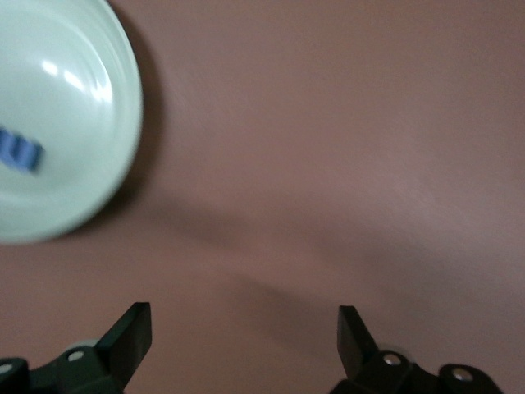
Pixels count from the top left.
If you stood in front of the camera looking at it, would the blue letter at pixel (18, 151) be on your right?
Yes

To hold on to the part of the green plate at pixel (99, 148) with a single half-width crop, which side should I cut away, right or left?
Right

